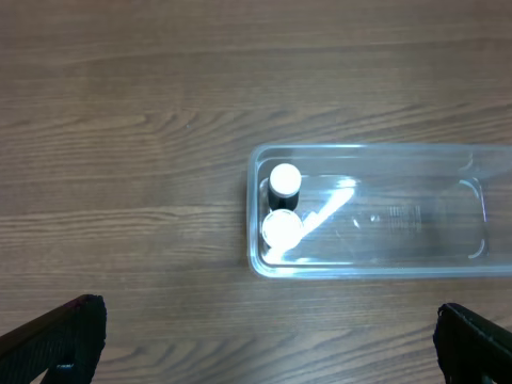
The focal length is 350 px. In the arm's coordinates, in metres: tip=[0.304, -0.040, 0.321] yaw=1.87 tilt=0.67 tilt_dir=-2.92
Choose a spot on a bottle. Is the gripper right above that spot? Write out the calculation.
Bottle: at (285, 175)
Going straight down, the gripper lands at: (249, 278)
Error right in the picture: about 0.029 m
Error up in the picture: about 0.097 m
Picture right, in the arm's axes = (cos(yaw), sin(yaw)) = (cos(1.87), sin(1.87)) = (-0.295, 0.956)
Picture up, in the arm's axes = (-sin(yaw), cos(yaw)) = (-0.956, -0.295)
Move = error right * picture right + error up * picture up = 0.029 * (-0.295, 0.956) + 0.097 * (-0.956, -0.295) = (-0.101, -0.001) m
Goal = tip + move = (0.304, -0.040) + (-0.101, -0.001) = (0.203, -0.041) m
Distance to move = sqrt((-0.101)^2 + (-0.001)^2) = 0.101 m
Lined up (within 0.02 m)? 0.101 >= 0.02, so no
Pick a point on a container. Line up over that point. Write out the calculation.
Container: at (413, 211)
Going straight down, the gripper lands at: (249, 278)
Error right in the picture: about 0.207 m
Error up in the picture: about 0.084 m
Picture right, in the arm's axes = (cos(yaw), sin(yaw)) = (cos(1.87), sin(1.87)) = (-0.295, 0.956)
Picture up, in the arm's axes = (-sin(yaw), cos(yaw)) = (-0.956, -0.295)
Move = error right * picture right + error up * picture up = 0.207 * (-0.295, 0.956) + 0.084 * (-0.956, -0.295) = (-0.141, 0.173) m
Goal = tip + move = (0.304, -0.040) + (-0.141, 0.173) = (0.163, 0.133) m
Distance to move = sqrt((-0.141)^2 + 0.173^2) = 0.223 m
Lined up to begin with (within 0.02 m)? 0.223 >= 0.02, so no
